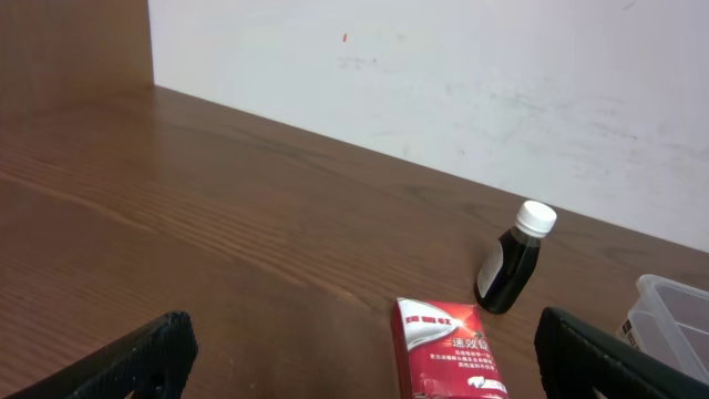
1. Which side of the image should the dark bottle at (512, 266) move toward to become horizontally centred?
Left.
2. On which side of the red box at (450, 349) do the gripper's jaws appear in the photo, left or right?
Left.
3. For reaching the dark bottle at (512, 266), does the red box at (450, 349) go up or down in the picture?
Up.
